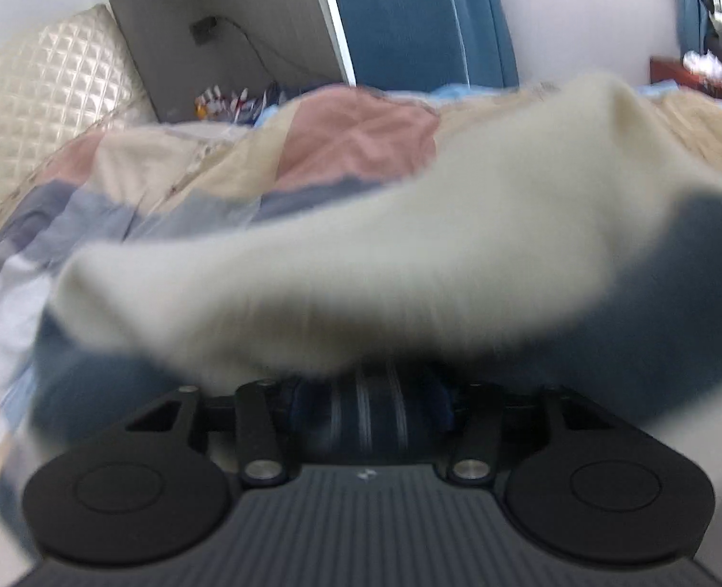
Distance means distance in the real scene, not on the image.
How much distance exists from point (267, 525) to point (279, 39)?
48.47 inches

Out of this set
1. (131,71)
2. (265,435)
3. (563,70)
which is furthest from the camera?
(563,70)

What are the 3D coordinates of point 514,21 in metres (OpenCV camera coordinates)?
(0.747, -1.327, 1.236)

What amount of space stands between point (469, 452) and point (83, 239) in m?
0.490

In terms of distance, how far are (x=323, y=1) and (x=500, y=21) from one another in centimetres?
96.4

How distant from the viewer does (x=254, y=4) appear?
81.5 centimetres

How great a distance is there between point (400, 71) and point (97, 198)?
2.917ft

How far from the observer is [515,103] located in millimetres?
313

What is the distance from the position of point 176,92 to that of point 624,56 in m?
2.034

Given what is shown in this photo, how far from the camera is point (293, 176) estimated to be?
31.8 centimetres

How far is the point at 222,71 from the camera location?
0.996 metres

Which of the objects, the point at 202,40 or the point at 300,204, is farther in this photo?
the point at 202,40

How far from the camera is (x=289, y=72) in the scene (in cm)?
98.3

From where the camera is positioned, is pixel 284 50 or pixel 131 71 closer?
pixel 131 71

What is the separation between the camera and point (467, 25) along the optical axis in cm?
125.1

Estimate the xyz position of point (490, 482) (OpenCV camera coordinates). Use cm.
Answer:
(2.3, 3.4, 5.4)

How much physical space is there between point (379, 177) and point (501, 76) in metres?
1.622

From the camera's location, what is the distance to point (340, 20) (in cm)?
84.9

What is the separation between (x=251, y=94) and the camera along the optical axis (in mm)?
1044

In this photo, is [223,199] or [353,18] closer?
[223,199]

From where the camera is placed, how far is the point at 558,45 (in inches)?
49.02

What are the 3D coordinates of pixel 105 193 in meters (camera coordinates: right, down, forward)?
(-0.369, -0.141, 0.400)

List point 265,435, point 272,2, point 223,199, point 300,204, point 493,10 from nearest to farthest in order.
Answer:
point 265,435 < point 300,204 < point 223,199 < point 272,2 < point 493,10
